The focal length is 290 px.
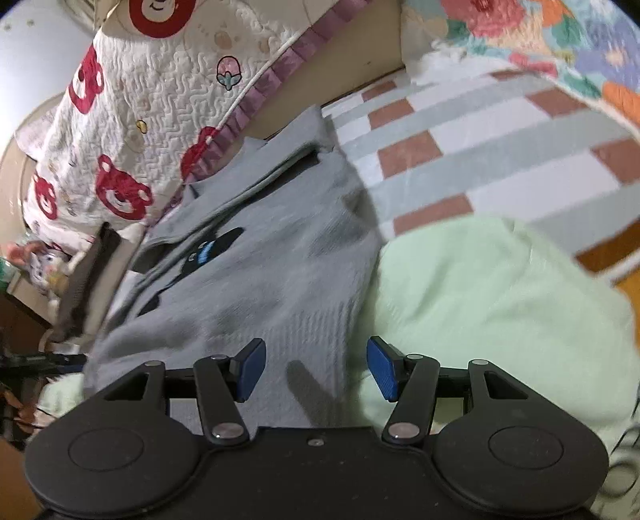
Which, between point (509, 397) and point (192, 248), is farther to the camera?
point (192, 248)

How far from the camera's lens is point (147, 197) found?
0.774 m

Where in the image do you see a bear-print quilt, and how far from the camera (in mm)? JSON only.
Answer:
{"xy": [132, 132], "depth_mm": 608}

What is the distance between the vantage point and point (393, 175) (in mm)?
291

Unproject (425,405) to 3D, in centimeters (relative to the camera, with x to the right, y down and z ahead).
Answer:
(2.8, 3.2, 6.7)

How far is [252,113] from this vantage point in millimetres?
574

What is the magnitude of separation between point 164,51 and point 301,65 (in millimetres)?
318

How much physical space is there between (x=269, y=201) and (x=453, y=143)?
244 millimetres

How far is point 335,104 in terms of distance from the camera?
529mm

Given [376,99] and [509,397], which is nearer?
[509,397]

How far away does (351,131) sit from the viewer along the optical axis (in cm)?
40.9

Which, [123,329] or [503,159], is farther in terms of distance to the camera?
[123,329]

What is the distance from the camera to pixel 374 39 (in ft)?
1.422

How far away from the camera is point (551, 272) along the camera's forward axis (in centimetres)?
10.8

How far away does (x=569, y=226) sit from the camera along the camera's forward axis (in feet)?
0.490

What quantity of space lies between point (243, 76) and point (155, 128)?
0.897 feet

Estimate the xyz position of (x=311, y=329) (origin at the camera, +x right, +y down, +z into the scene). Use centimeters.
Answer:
(-0.3, 3.0, 17.7)

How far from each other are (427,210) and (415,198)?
23 millimetres
